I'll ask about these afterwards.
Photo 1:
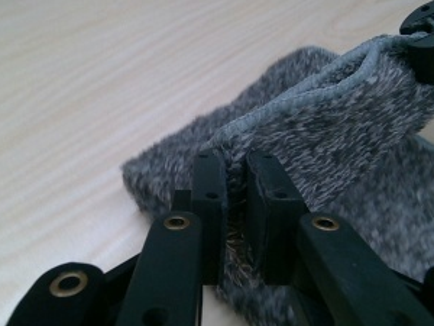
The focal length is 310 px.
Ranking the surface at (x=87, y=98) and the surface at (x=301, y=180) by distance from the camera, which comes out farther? the surface at (x=87, y=98)
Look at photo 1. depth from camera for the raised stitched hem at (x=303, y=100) approx. 96 mm
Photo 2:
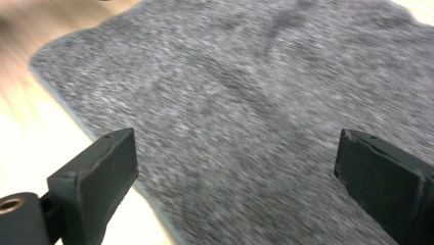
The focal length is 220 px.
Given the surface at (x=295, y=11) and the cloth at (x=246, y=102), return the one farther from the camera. the surface at (x=295, y=11)
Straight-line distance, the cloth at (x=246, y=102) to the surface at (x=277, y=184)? approx. 60 mm
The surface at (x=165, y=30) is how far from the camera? approx. 196 mm
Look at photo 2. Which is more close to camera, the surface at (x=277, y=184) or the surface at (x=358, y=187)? the surface at (x=358, y=187)
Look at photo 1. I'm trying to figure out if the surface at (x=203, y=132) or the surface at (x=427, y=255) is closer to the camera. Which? the surface at (x=427, y=255)
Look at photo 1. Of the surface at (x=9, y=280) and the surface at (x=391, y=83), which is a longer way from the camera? the surface at (x=9, y=280)
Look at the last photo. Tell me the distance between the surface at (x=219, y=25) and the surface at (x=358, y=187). approx. 170 mm
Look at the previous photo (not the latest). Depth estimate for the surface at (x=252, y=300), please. approx. 111 mm
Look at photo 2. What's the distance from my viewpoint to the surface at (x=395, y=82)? approx. 166 mm
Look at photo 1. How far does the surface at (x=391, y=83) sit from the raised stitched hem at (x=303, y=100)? approx. 37 mm
